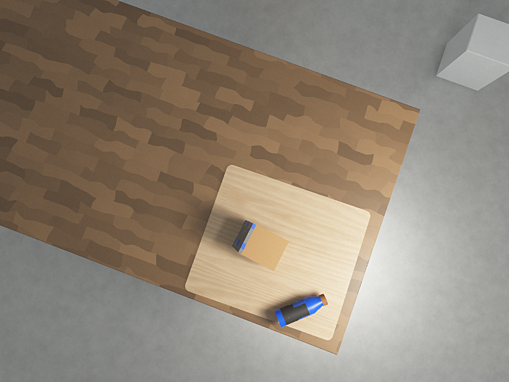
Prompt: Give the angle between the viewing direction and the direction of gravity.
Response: Around 6°.

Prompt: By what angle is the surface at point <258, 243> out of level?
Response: Around 0°.

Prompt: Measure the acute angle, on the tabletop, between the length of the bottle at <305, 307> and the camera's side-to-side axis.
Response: Around 22°.

